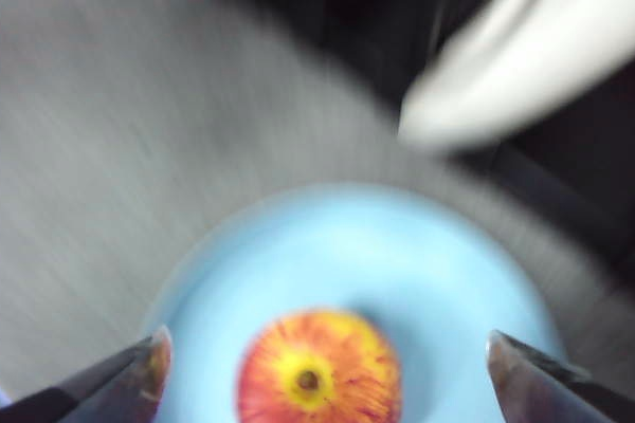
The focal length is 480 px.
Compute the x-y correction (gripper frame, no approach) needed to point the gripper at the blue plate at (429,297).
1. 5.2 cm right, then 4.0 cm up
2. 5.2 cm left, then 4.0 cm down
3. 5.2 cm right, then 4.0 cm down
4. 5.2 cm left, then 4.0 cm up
3
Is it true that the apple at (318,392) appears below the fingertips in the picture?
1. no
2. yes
2
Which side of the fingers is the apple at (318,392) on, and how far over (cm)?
0.5 cm left
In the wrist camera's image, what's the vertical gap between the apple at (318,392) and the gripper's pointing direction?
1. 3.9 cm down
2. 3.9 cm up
1
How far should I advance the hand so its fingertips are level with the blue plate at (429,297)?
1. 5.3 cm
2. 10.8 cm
2
